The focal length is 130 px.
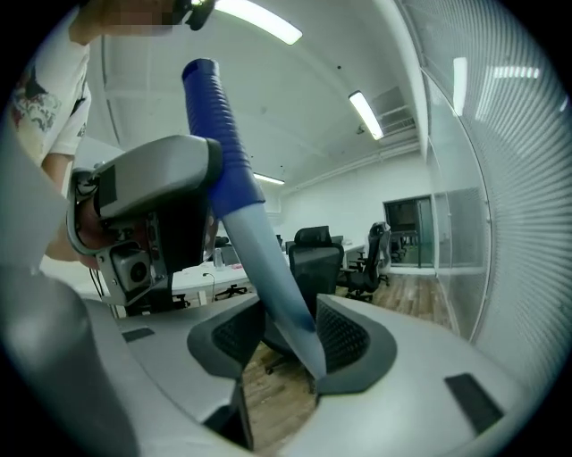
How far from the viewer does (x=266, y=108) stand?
2106 millimetres

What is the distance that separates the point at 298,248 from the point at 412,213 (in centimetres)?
342.4

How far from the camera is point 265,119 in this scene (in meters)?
2.361

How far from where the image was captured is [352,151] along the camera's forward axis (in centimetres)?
326.2

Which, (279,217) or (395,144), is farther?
(279,217)

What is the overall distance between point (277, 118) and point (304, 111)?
582 millimetres

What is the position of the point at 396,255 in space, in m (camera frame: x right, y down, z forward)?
(2.967, 0.700, 3.137)

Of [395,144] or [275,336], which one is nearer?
[275,336]

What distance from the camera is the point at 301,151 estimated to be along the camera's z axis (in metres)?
3.430

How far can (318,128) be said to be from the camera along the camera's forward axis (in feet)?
8.836

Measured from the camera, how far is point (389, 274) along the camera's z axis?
2.887m

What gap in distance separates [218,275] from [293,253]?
80.8 centimetres

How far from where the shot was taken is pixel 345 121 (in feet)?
7.920

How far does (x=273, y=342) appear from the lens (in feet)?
2.449

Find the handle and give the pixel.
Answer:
(222, 143)

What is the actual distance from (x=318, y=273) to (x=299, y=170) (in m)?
3.999

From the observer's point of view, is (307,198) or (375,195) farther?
(307,198)

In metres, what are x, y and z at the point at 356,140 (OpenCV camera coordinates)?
(1.749, -2.363, 2.937)
